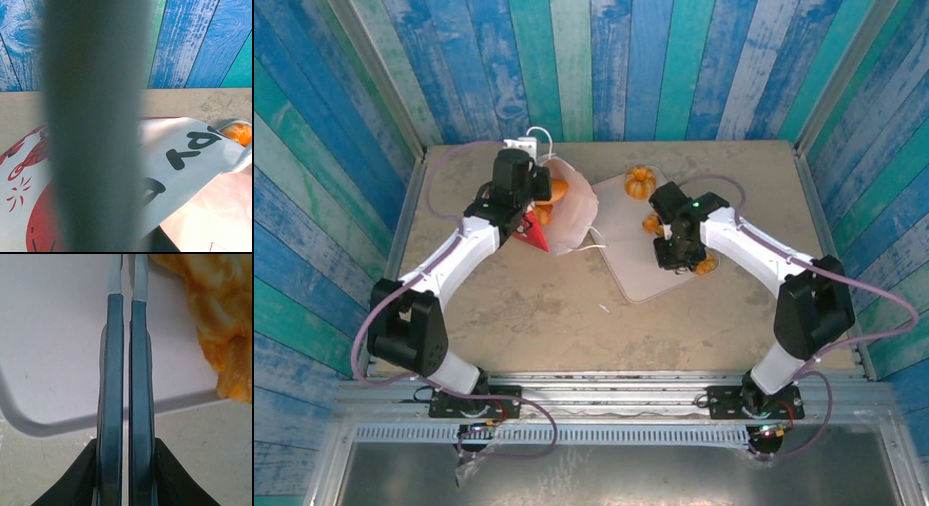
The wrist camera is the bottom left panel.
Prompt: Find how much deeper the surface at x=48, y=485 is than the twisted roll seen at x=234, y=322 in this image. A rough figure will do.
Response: approx. 77 millimetres

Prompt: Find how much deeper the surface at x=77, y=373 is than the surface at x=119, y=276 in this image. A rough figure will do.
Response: approx. 85 millimetres

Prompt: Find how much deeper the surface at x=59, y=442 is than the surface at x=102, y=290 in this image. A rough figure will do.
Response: approx. 44 millimetres

